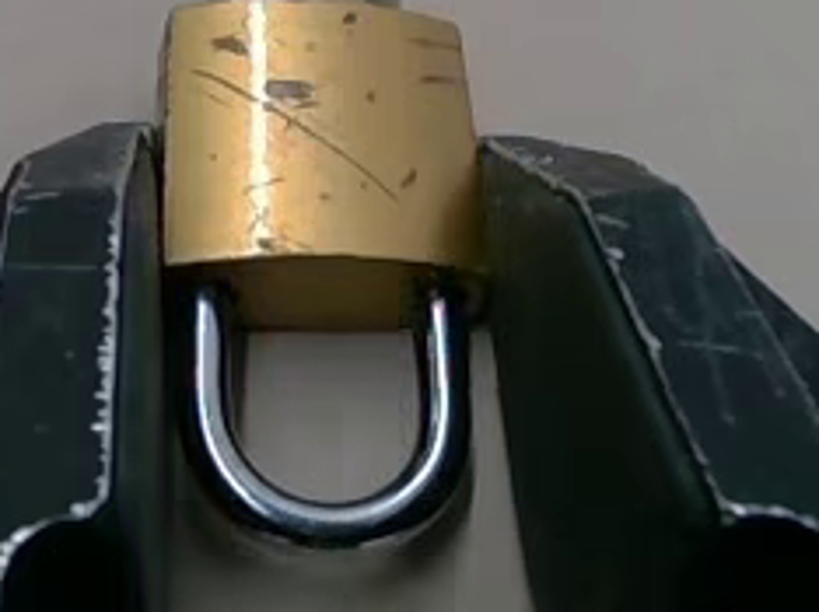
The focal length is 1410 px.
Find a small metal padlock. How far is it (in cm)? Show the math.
Location: (320, 145)
Edge pixels: (165, 220), (480, 213)
Size in the image = sqrt((480 - 165)^2 + (220 - 213)^2) = 315 px
True size ≈ 2.2 cm
Distance from the camera = focal length * true size / size in the image = 1410 * 2.2 / 315 = 9.8 cm
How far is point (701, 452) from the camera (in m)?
0.065
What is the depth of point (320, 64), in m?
0.102
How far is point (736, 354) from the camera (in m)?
0.070
